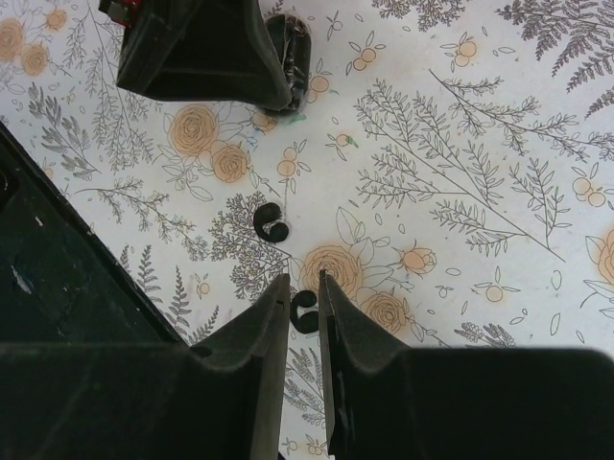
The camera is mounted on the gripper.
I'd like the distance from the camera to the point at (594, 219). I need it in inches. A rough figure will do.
8 inches

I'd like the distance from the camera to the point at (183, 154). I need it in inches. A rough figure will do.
11 inches

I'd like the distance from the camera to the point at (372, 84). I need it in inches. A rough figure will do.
10 inches

